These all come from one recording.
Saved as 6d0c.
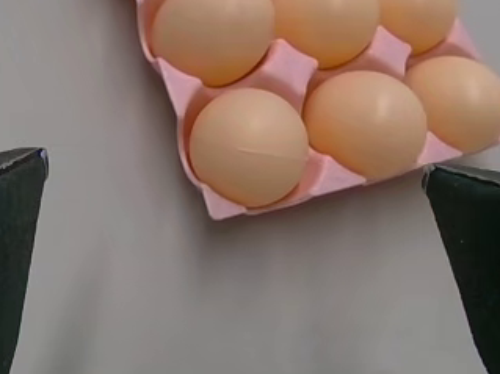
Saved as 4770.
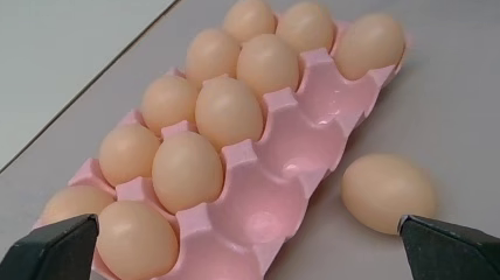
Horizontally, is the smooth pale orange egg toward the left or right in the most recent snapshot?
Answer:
left
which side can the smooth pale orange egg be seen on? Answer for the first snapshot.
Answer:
right
